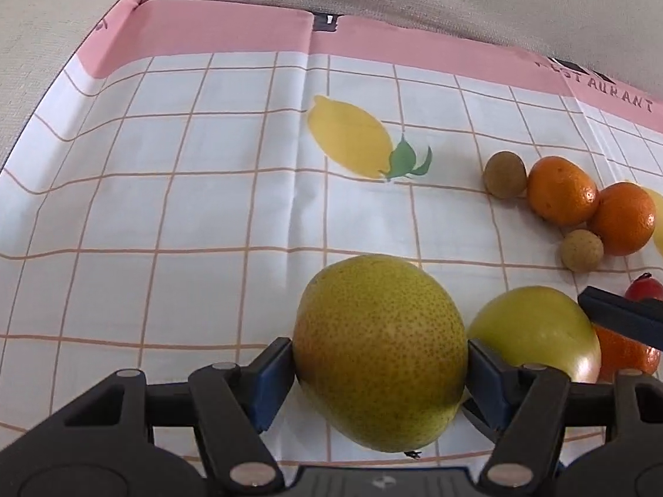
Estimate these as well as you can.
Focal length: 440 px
the yellow-green speckled pear at (379, 337) real width: 5.4 centimetres
estimated depth of the yellow-green speckled pear at (379, 337): 12.0 centimetres
